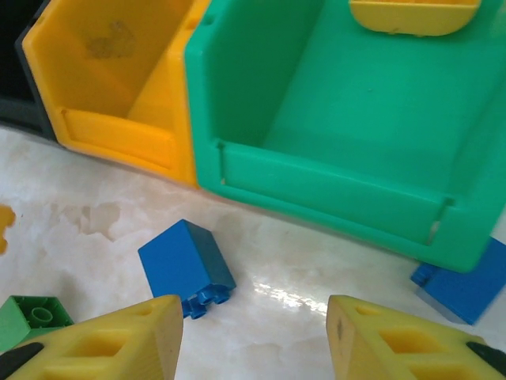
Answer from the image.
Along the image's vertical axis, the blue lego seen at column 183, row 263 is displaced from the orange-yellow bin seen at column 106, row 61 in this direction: down.
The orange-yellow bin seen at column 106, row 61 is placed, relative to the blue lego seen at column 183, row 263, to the left in this shot.
